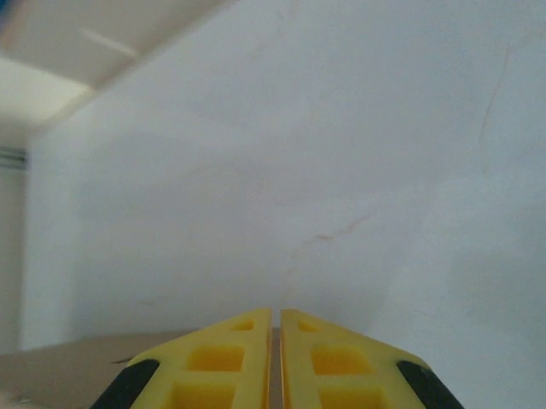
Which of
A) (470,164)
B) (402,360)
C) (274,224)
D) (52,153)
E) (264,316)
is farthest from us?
(52,153)

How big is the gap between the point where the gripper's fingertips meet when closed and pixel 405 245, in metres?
0.136

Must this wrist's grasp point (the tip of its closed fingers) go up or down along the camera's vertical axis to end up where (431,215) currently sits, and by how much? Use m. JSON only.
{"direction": "up", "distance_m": 0.027}

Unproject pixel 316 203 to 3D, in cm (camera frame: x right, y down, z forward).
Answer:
(3.3, -0.1, 24.4)

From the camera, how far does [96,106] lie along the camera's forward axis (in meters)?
0.479

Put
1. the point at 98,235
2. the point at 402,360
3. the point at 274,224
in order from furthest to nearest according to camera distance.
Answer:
1. the point at 98,235
2. the point at 274,224
3. the point at 402,360

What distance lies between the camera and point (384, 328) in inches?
8.18

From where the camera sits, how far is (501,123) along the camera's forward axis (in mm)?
177

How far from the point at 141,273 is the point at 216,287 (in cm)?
12.5

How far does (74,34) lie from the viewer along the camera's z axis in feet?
1.215

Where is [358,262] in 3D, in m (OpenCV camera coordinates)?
(0.058, 0.039, 0.221)

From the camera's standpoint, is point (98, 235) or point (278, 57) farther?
point (98, 235)

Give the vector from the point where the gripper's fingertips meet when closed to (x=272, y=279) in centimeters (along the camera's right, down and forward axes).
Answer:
(0.0, 2.5, 17.0)

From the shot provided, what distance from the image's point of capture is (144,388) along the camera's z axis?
5.5 centimetres

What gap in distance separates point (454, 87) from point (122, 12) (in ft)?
1.072

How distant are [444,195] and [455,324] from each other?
72 millimetres

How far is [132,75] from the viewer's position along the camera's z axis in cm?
42.1

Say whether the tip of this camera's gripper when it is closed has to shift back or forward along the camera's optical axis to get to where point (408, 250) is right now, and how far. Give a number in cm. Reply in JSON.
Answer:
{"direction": "forward", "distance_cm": 10.8}

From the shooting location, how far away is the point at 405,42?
0.211 meters

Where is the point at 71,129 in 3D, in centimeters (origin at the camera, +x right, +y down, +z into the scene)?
(-32.0, -12.1, 53.2)

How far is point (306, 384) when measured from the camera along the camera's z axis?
0.186 ft

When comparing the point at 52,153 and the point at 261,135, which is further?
the point at 52,153

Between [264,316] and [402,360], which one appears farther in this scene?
[264,316]

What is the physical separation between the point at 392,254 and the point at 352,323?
0.177ft

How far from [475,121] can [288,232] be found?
0.463 feet

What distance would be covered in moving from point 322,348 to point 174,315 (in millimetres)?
301

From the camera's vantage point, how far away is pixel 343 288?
8.93 inches
